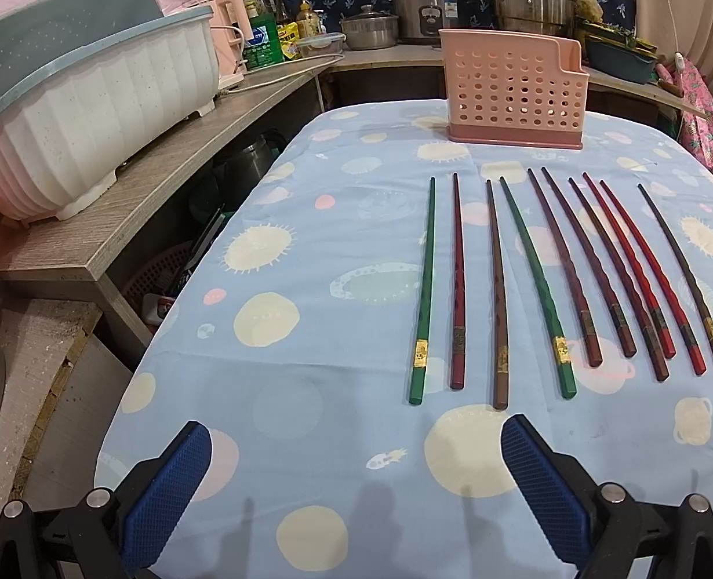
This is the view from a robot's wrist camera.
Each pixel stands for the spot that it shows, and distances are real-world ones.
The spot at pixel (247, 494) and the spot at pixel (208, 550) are 1.6 inches apart.
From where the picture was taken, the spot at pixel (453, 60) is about 13.4 inches away.
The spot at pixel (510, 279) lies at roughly 9.3 inches from the camera.
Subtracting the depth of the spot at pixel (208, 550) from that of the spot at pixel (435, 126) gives 12.7 inches.
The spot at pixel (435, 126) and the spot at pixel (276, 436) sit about 17.5 inches from each other.
